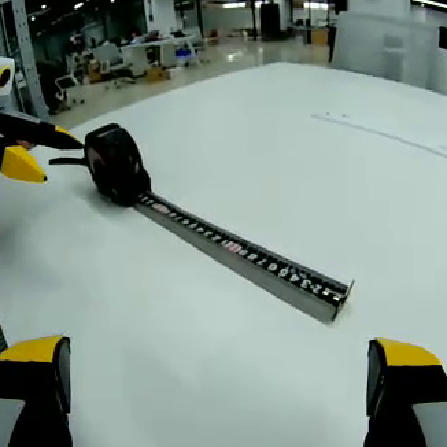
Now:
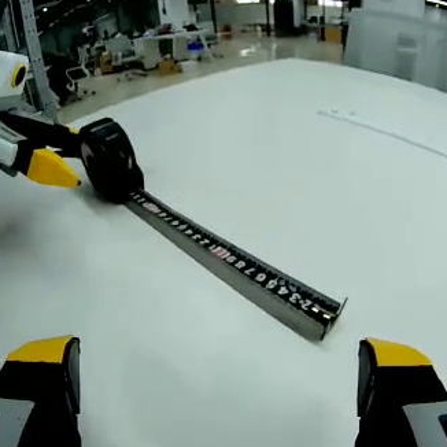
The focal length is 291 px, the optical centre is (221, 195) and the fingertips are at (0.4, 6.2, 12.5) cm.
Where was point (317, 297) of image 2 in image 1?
[327, 282]
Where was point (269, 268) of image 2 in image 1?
[280, 258]
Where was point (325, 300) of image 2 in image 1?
[334, 284]
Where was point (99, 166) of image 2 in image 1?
[106, 170]
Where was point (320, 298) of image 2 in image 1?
[329, 282]
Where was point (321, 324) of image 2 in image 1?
[332, 305]
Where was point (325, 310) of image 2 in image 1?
[335, 292]
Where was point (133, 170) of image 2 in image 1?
[140, 174]
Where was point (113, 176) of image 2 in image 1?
[119, 179]
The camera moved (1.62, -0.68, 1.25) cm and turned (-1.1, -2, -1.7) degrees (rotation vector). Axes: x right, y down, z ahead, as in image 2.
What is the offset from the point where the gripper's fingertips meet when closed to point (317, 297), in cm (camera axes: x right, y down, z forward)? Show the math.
Match in image 1: (327, 282)
Lens distortion: too large to triangulate
Depth ≈ 17.9 cm
Right of the camera ≈ 6.5 cm
Down from the camera ≈ 6.8 cm
From the fingertips = (right, down, depth) - fingertips = (6.5, 6.8, 17.9) - (0.4, 6.2, 12.5) = (6.1, 0.6, 5.4) cm
Between the fingers? no
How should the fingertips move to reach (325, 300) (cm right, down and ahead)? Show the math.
Match in image 1: (334, 284)
Lens distortion: significant, but it mostly cancels in the depth
With the camera's turn undone = (334, 284) rotated by (1.1, 2, 1.7) degrees = (343, 283)
Disparity in x = 343 - 325 = 18 px
Pixels from centre = 343 - 221 = 122 px
Depth = (focal length * move right - pixels from centre * move ahead) / disparity = (291 * 1.62 - 122 * 1.25) / 18 = (471.42 - 152.5) / 18 = 318.92 / 18 = 17.7 cm
Right of the camera ≈ 7.0 cm
Down from the camera ≈ 7.0 cm
From the fingertips = (right, down, depth) - fingertips = (7.0, 7.0, 17.7) - (0.4, 6.2, 12.5) = (6.6, 0.8, 5.2) cm
Between the fingers? no
